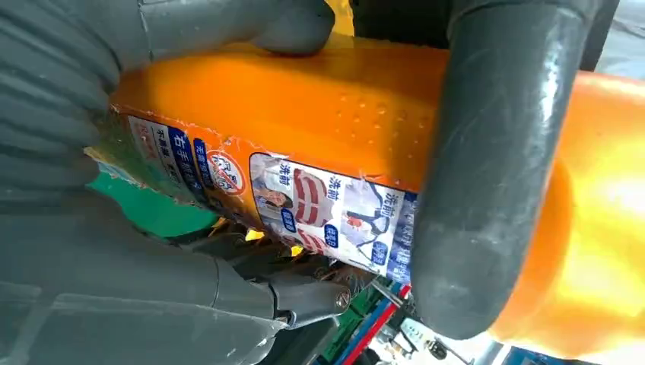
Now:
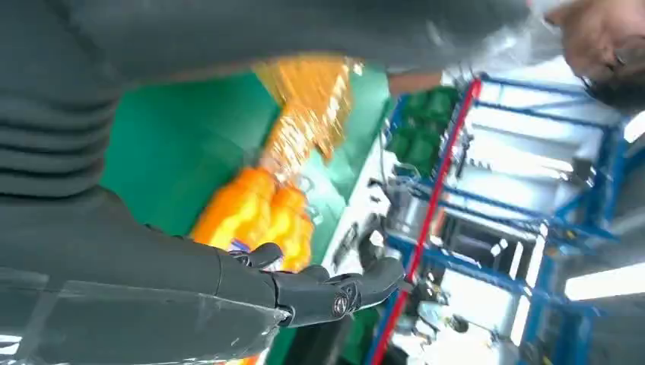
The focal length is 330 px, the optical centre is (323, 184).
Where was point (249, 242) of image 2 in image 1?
hidden
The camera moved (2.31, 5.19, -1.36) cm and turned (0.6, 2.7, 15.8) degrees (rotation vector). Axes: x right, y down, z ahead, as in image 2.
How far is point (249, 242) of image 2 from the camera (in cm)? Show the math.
Match in image 1: hidden, so can't triangulate
Estimated depth ≈ 39.2 cm
